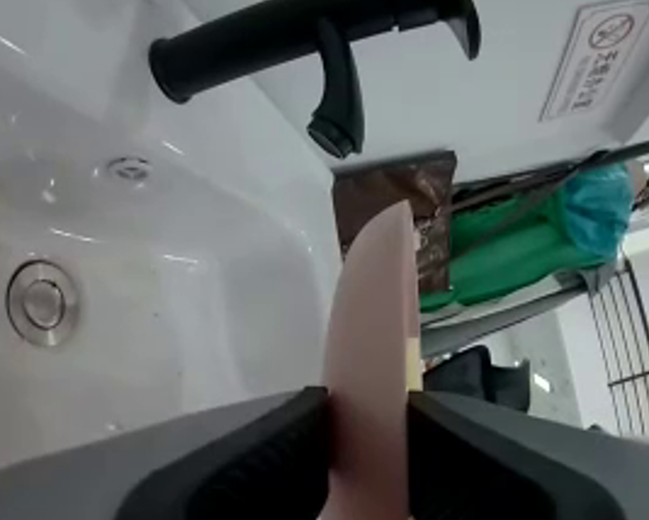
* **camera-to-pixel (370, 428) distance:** 10.0 centimeters
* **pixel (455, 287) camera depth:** 82.0 centimeters
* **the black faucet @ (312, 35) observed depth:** 18.3 centimeters
